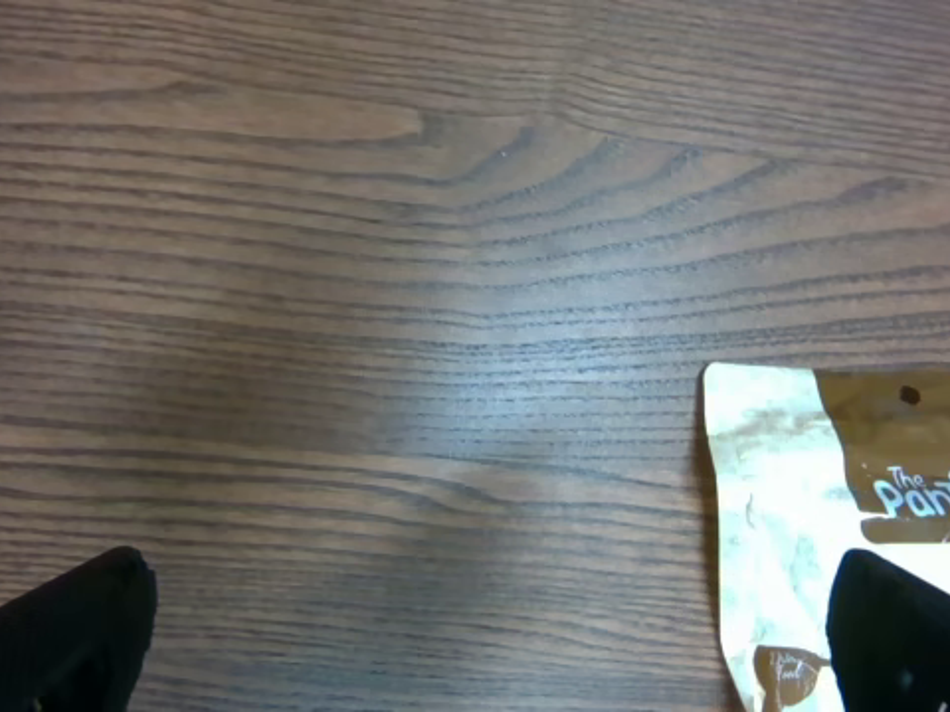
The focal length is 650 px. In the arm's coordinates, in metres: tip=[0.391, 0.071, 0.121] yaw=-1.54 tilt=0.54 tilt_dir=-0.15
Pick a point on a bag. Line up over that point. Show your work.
Bag: pixel (941, 471)
Where the gripper would land: (441, 483)
Error right in the picture ≈ 0.176 m
Error up in the picture ≈ 0.005 m
Picture right, in the arm's axes = (cos(yaw), sin(yaw)) = (cos(-1.54), sin(-1.54)) = (0.031, -1.000)
Picture up, in the arm's axes = (-sin(yaw), cos(yaw)) = (1.000, 0.031)
Move = error right × picture right + error up × picture up = 0.176 × (0.031, -1.000) + 0.005 × (1.000, 0.031) = (0.010, -0.176) m
Goal = tip + move = (0.391, 0.071) + (0.010, -0.176) = (0.401, -0.105) m
Distance to move = √(0.010² + (-0.176)²) = 0.176 m
Lined up to begin with (within 0.02 m)? 0.176 ≥ 0.02, so no
